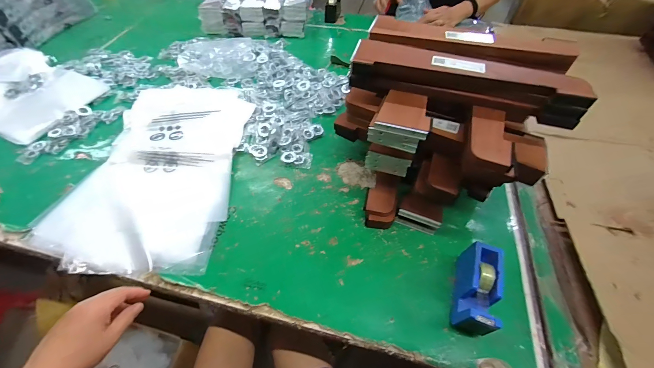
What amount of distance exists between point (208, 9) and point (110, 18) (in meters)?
0.512

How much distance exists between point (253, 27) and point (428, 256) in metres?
1.008

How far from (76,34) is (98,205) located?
0.949 metres

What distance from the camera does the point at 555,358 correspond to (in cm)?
43.5

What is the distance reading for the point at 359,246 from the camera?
54.5 centimetres

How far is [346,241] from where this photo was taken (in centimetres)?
55.0

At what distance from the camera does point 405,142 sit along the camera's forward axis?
442 mm

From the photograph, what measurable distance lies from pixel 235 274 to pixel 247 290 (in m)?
0.039

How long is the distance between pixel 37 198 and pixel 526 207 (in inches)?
41.84

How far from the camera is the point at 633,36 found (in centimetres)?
93.2

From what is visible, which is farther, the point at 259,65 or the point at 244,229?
the point at 259,65

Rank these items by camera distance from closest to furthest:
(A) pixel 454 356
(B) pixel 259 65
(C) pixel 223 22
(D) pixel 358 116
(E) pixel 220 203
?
(A) pixel 454 356
(D) pixel 358 116
(E) pixel 220 203
(B) pixel 259 65
(C) pixel 223 22

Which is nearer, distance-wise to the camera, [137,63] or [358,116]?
[358,116]

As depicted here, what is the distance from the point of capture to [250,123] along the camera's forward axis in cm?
75.2

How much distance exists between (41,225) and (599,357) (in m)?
1.027

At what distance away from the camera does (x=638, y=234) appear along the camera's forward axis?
53.6cm

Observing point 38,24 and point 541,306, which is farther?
point 38,24

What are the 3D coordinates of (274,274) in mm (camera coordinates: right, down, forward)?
(-95, 165, 513)

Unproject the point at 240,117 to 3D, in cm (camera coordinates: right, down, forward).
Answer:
(-23.2, -17.9, 75.8)

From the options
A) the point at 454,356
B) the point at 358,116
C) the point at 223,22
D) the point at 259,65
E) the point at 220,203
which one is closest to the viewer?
the point at 454,356

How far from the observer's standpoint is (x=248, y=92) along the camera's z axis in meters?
0.827

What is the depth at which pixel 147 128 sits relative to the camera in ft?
2.366

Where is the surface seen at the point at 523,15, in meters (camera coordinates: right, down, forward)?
(0.789, -0.676, 1.135)
